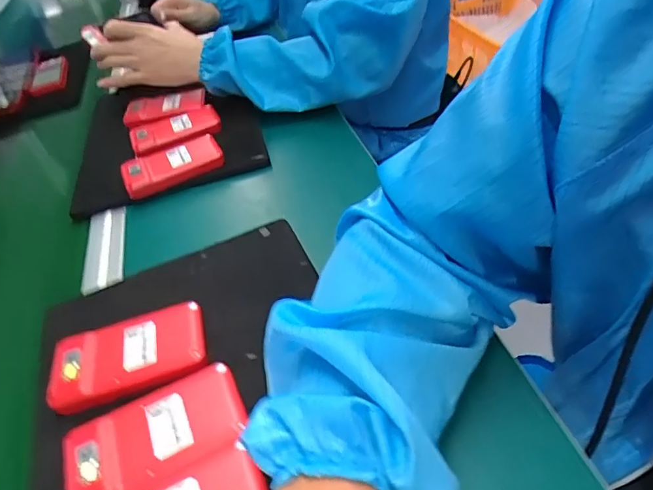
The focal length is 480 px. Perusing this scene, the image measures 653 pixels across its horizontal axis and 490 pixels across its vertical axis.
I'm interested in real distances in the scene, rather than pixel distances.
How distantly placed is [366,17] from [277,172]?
22.8 cm

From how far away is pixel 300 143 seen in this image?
1.993 feet

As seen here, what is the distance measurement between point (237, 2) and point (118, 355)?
76.0 centimetres

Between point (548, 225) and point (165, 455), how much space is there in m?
0.279

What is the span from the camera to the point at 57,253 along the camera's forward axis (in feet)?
5.039

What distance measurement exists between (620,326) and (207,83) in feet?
1.857

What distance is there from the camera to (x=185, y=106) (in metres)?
0.694

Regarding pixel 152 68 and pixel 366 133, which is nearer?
pixel 152 68

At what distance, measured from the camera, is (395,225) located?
1.077ft

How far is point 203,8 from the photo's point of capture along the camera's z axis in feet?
2.760

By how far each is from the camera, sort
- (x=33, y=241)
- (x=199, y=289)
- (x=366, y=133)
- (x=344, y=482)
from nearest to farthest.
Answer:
(x=344, y=482) < (x=199, y=289) < (x=366, y=133) < (x=33, y=241)

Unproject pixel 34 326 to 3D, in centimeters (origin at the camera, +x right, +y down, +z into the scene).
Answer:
(-99.7, 27.9, 161.9)

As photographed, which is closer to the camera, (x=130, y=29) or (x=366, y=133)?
(x=130, y=29)

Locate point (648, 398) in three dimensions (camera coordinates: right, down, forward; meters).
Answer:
(0.197, 0.094, 0.304)

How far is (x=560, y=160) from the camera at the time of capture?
0.264 m

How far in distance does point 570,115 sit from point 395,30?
406 mm

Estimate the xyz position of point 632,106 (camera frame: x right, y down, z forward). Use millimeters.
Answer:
(146, -66, 232)

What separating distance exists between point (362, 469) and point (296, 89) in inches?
20.32

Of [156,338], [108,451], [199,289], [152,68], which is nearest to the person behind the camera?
[108,451]

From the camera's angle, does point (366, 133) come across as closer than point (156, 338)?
No

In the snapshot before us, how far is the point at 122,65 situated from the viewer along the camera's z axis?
0.691 metres

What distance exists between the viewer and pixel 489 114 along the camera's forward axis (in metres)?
0.291

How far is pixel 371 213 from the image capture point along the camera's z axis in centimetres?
34.4
